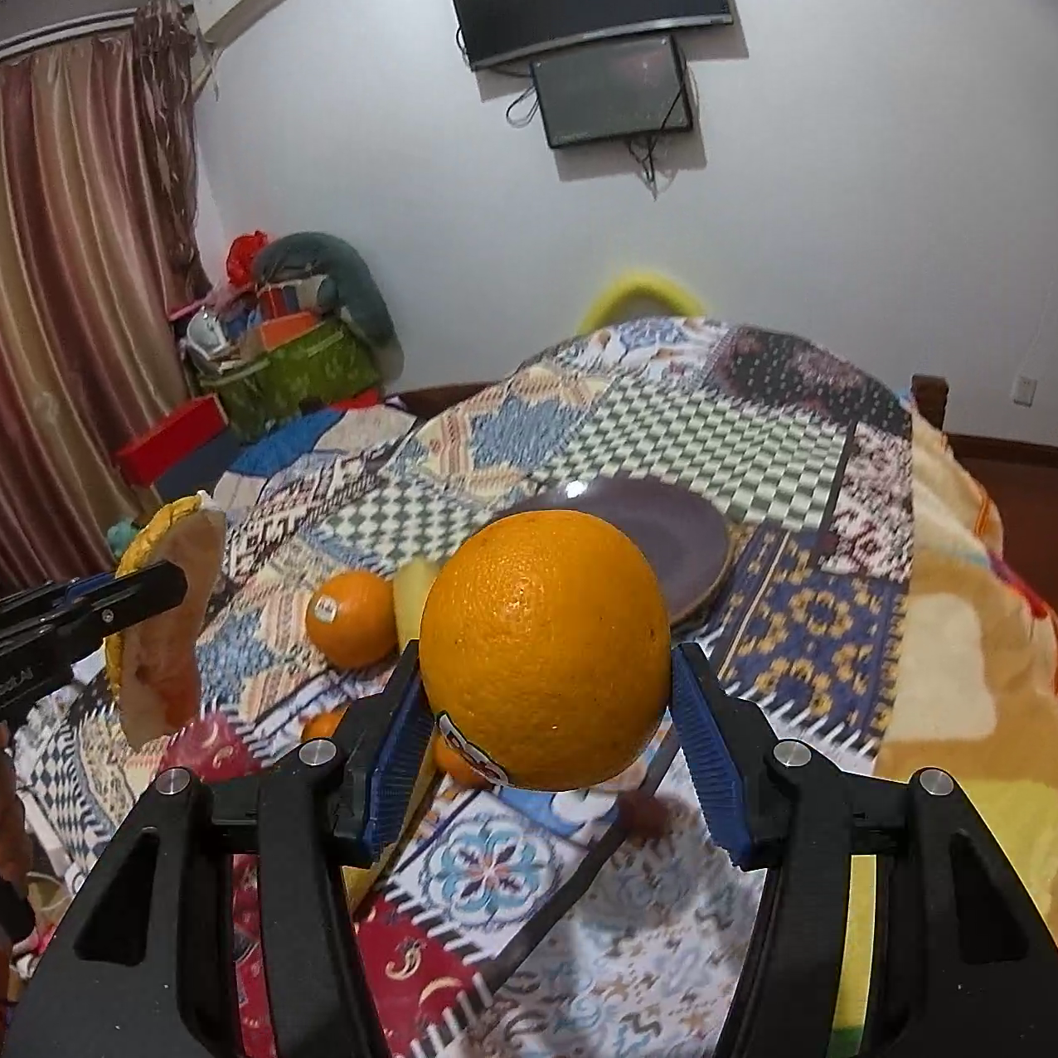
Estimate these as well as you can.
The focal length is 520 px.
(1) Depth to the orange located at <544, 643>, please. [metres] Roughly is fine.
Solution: 0.09 metres.
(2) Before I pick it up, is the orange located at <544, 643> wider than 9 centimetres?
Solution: Nope.
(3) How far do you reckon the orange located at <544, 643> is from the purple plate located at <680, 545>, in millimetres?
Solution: 259 millimetres.
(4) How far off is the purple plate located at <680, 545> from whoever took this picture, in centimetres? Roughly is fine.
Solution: 33 centimetres.
